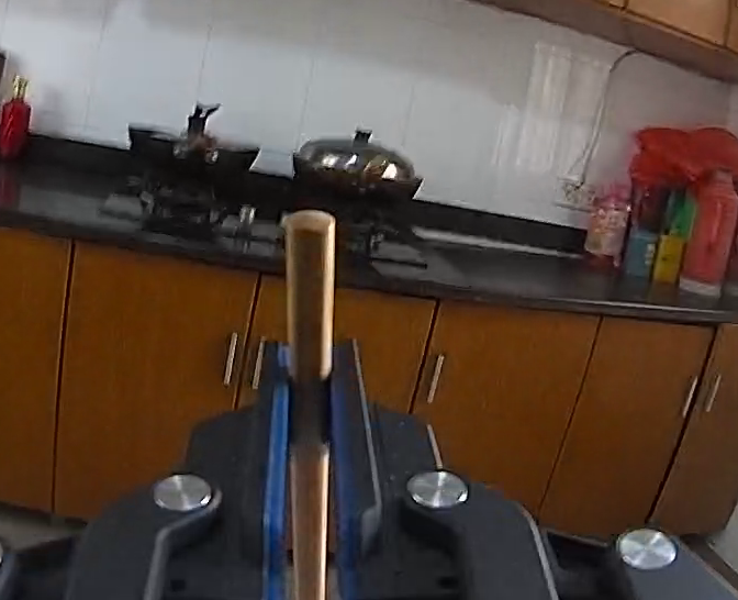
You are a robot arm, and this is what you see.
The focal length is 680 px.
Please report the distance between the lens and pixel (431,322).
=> 4.8 feet
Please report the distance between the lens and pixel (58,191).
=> 4.7 feet
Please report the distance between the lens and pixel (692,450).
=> 5.7 feet
